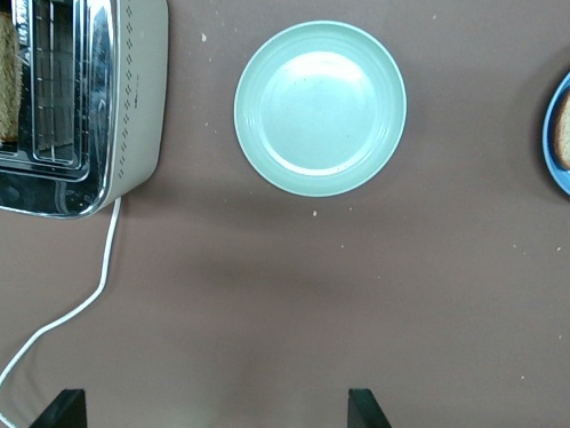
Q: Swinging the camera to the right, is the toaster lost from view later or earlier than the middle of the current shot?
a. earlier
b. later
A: a
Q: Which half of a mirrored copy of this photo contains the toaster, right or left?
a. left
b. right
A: b
